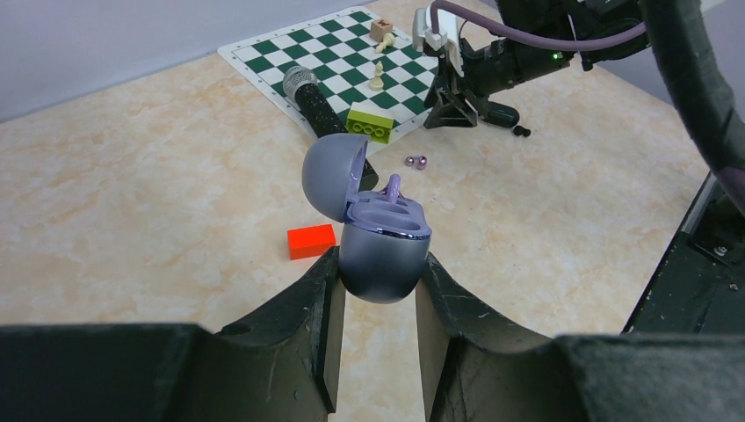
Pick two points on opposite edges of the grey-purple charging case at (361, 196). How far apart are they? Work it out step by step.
Actual span ≈ 5.3 cm
Opposite edges: (334, 133), (405, 296)
Apparent span = √((405 − 334)² + (296 − 133)²) = 178 px
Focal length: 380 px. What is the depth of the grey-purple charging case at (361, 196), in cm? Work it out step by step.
Depth = focal length × actual span / apparent span = 380 × 5.3 / 178 = 11.3 cm
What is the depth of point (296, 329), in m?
0.073
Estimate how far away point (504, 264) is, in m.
0.460
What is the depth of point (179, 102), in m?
0.545
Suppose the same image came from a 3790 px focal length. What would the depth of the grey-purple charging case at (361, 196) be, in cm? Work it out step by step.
Depth = focal length × actual span / apparent span = 3790 × 5.3 / 178 = 112.8 cm
